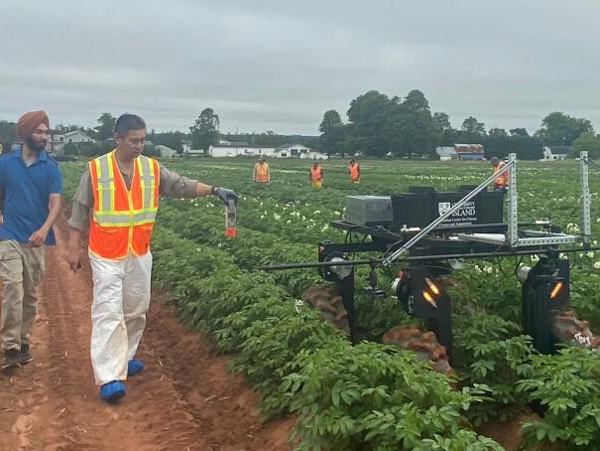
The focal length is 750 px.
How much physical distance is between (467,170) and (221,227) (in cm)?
3907

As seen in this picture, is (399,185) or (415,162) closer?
(399,185)

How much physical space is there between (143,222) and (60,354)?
1849 mm

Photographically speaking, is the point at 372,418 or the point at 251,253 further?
the point at 251,253

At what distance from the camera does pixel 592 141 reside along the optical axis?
72.8m

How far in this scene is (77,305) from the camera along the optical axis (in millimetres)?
9151

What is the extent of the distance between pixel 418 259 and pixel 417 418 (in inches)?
58.8

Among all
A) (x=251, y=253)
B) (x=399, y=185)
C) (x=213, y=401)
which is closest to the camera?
(x=213, y=401)

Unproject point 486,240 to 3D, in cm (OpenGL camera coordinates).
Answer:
(135, -11, -541)

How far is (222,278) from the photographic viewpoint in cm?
769

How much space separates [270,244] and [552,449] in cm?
633

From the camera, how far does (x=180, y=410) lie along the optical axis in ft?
18.3

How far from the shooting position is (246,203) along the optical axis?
61.1 ft

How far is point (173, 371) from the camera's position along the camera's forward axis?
6.66 m

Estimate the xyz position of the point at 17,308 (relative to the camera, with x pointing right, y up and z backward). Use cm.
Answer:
(-238, -70, -637)

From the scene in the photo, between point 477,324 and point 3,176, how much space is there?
13.6 ft

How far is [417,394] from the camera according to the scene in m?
4.05

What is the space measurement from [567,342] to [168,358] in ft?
11.9

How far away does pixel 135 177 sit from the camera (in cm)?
589

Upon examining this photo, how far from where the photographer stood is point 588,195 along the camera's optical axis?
18.2ft

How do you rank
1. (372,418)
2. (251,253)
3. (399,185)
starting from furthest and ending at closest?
(399,185), (251,253), (372,418)

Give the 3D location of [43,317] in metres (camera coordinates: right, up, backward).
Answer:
(-2.88, -1.03, -8.48)

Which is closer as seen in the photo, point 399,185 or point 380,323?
point 380,323
